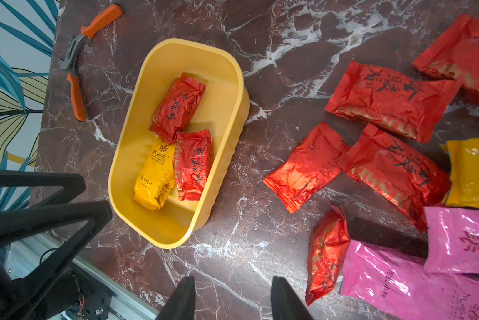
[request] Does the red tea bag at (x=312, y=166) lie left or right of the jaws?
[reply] Hmm, right.
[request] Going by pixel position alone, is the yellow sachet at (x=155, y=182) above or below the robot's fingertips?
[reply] In the photo, the yellow sachet at (x=155, y=182) is above the robot's fingertips.
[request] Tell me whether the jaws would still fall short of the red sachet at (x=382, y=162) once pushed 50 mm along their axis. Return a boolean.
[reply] true
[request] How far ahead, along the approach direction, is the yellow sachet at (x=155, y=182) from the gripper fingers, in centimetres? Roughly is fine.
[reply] 19 cm ahead.
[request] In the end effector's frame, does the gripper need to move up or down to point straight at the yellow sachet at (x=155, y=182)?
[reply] It's down.
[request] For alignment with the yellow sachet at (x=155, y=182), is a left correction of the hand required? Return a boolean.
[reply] true
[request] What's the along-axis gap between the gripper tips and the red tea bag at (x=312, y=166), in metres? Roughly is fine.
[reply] 0.15 m or so.
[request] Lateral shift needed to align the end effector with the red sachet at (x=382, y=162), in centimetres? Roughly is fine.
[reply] Probably 15 cm right.
